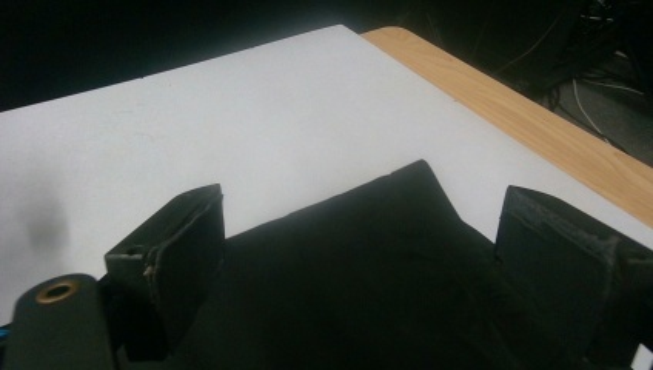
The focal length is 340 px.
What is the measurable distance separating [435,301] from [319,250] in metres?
0.071

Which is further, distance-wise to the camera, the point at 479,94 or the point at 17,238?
the point at 479,94

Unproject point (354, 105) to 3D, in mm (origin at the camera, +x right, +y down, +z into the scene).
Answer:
(27, -73, 310)

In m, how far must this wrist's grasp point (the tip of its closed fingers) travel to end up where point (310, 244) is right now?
0.100

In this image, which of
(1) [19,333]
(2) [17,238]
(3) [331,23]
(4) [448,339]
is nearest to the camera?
(1) [19,333]

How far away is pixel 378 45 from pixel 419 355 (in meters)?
0.372

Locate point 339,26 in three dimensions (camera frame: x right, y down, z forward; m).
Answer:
(0.017, -0.198, 0.419)

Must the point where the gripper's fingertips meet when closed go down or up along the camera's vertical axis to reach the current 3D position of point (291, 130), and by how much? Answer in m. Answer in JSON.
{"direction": "up", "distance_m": 0.053}

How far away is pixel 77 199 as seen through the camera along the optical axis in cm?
23.3

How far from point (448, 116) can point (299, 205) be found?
0.165 m

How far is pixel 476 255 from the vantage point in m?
0.199

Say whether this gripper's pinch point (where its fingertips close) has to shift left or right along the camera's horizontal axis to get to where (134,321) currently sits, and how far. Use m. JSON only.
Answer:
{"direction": "left", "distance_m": 0.046}

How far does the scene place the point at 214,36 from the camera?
40.1cm

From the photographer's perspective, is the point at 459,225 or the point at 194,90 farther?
the point at 194,90

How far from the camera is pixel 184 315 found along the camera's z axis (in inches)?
2.86

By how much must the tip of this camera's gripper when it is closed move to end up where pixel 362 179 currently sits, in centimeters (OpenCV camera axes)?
(1.8, -1.0, 13.7)

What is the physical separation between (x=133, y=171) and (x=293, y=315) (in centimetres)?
16.7

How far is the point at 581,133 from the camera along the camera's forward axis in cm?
32.0

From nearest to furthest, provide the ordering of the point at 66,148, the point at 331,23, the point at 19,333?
the point at 19,333, the point at 66,148, the point at 331,23

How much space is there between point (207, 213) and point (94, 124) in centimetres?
27.6

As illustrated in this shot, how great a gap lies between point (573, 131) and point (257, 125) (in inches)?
11.82

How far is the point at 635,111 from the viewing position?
4.327ft

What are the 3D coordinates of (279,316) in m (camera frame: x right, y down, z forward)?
(-0.025, 0.070, 0.178)

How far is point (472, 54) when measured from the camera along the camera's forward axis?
4.044 ft

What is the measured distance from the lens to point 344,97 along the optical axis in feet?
1.042

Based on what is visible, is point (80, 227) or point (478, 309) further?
point (80, 227)

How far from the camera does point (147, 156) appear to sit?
0.264 meters
